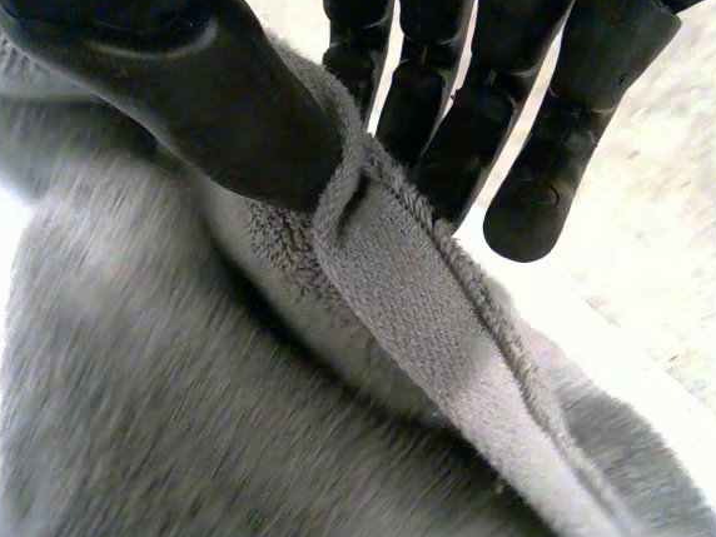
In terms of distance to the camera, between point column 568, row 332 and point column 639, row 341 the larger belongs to point column 639, row 341.
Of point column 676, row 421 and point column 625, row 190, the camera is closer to point column 676, row 421.
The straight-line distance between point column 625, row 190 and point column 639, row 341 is 15.1 cm.
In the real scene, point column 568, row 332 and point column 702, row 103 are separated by 24.2 cm, point to point.
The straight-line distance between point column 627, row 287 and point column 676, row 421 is 13.8 cm.
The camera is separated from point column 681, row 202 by 45.3 cm.
